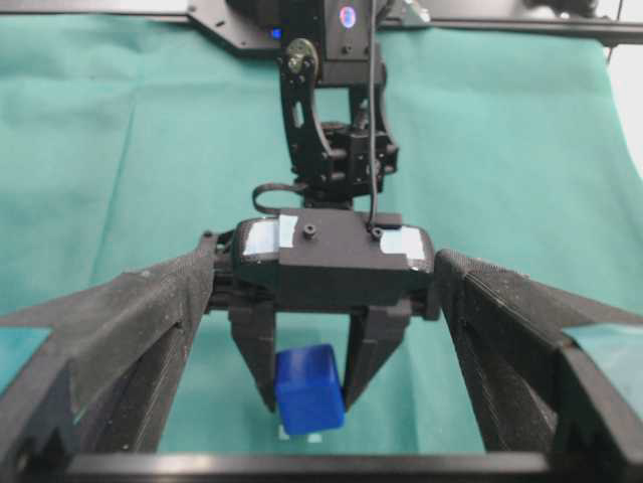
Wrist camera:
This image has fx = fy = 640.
To grasp the block at (309, 388), the gripper must open about 3.5 centimeters.
The maximum extent of the block at (309, 388) is roughly 5.1 centimeters.
